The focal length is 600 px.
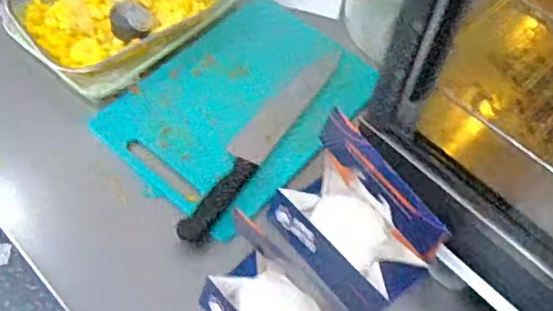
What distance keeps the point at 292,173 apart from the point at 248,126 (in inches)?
3.45

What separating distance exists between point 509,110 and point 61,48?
1.889 feet

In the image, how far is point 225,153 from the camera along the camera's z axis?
757 mm

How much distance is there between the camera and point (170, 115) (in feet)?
2.587

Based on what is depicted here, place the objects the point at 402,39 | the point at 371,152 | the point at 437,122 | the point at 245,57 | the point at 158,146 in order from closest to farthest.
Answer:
the point at 402,39 < the point at 371,152 < the point at 437,122 < the point at 158,146 < the point at 245,57

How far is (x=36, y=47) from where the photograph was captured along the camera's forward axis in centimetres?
80.4

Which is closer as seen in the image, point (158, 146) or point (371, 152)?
point (371, 152)

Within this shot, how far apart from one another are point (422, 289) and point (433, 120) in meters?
0.201

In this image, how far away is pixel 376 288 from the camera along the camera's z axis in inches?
25.69

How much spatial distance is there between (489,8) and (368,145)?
0.221 meters

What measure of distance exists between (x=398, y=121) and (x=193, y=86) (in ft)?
1.079

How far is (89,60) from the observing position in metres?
0.797

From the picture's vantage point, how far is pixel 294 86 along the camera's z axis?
816mm

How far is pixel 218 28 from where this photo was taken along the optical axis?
880 millimetres

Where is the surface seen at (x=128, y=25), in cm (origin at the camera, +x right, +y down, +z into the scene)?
(-19.9, -17.5, 79.4)

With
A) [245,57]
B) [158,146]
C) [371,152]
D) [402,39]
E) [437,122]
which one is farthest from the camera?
[245,57]

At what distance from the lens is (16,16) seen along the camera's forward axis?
80.7 cm

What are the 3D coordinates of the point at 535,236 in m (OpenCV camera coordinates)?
(0.239, 0.075, 0.560)

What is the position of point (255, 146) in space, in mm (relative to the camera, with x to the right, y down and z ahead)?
(-27, -12, 768)

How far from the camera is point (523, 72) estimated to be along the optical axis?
65.6 centimetres

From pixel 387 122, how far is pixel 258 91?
0.829ft

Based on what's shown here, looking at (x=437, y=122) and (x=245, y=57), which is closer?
(x=437, y=122)

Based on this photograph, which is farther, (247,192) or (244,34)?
(244,34)
